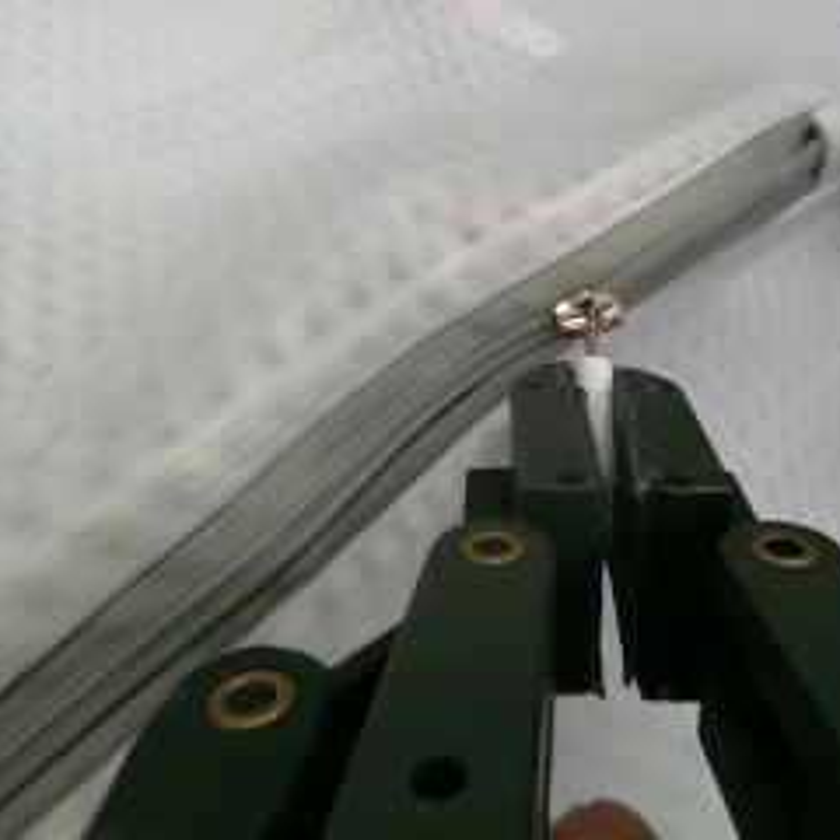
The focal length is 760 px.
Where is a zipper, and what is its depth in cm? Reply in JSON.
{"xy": [26, 747], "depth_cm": 9.6}
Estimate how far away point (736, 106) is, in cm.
13.7
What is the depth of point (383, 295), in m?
0.113
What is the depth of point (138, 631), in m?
0.102
